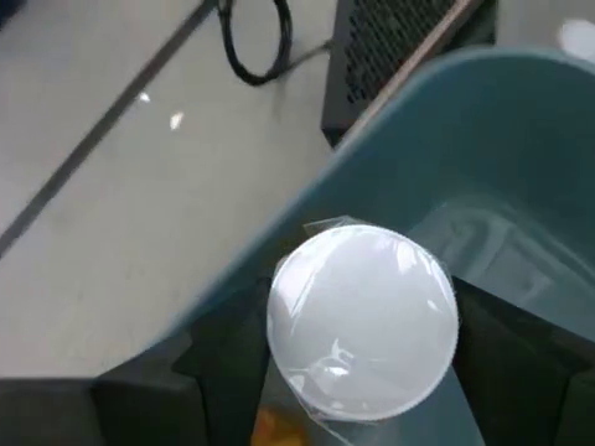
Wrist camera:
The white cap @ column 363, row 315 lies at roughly 92 millimeters from the camera.
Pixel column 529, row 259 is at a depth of 152 millimeters.
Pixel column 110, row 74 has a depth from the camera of 1339 millimeters.
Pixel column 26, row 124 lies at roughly 1404 millimeters from the camera.
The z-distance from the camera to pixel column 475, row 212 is 159 millimeters.
